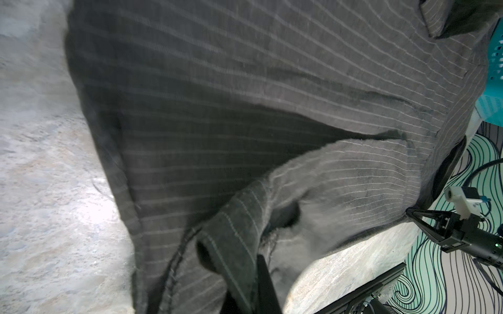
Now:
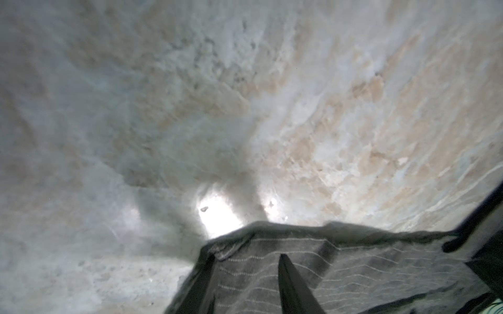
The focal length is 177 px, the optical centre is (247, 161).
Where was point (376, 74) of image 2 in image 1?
out of view
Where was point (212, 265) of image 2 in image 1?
on the gripper
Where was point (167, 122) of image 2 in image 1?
out of view
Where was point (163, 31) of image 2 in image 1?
out of view
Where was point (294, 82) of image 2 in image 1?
out of view
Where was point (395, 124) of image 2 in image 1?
out of view
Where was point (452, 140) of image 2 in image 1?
out of view
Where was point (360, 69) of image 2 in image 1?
out of view
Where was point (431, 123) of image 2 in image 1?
out of view
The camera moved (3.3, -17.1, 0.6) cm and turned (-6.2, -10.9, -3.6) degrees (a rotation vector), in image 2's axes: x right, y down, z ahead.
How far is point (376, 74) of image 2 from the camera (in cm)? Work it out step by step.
In image 1: out of view, so can't triangulate
Estimated depth ~ 7.5 cm
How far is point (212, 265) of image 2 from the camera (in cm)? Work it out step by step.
In image 1: it moves with the camera, so can't triangulate
Estimated depth ~ 8.2 cm
